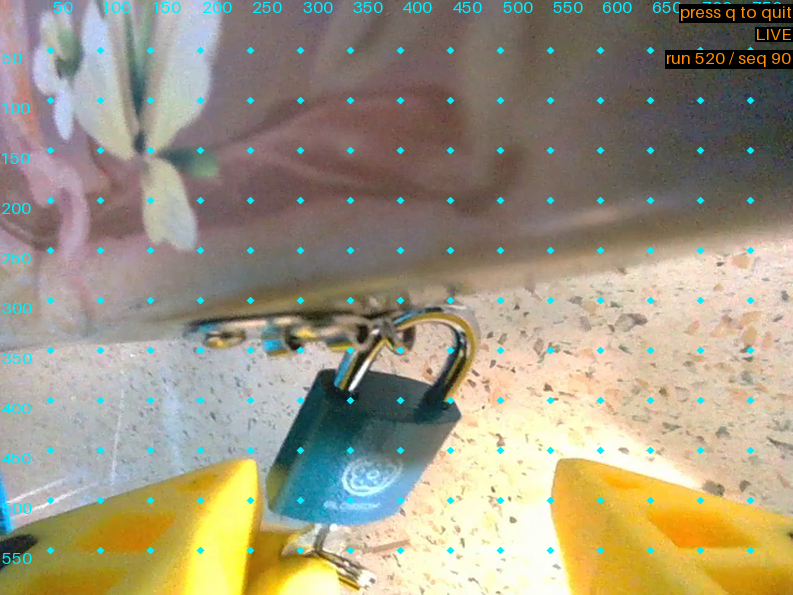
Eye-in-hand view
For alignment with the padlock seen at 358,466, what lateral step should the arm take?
About 0.3 inches left, I think.
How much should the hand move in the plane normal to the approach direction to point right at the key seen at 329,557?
Correction is 0.6 inches left and 0.6 inches down.
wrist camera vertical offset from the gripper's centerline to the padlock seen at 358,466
Move 0.3 inches up.
